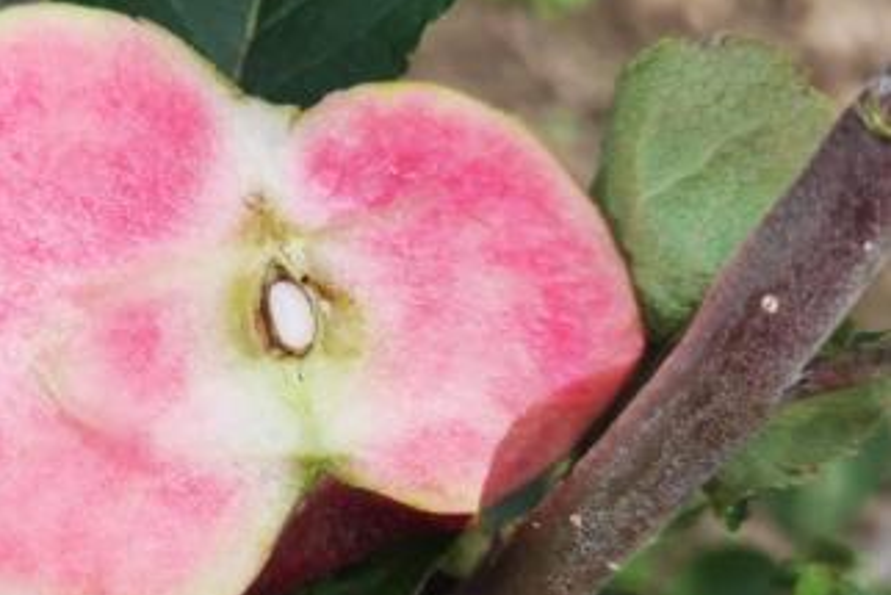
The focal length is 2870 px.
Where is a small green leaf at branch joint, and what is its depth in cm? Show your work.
Location: (701, 161)
Edges: (648, 327), (754, 42)
Size in pixels = sqrt((754 - 648)^2 + (327 - 42)^2) = 304 px
Actual size: about 2.6 cm
Distance from the camera = focal length * actual size / size in pixels = 2870 * 2.6 / 304 = 24.5 cm
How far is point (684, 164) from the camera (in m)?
0.244
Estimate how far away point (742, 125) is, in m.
0.247
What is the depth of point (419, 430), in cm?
23.1
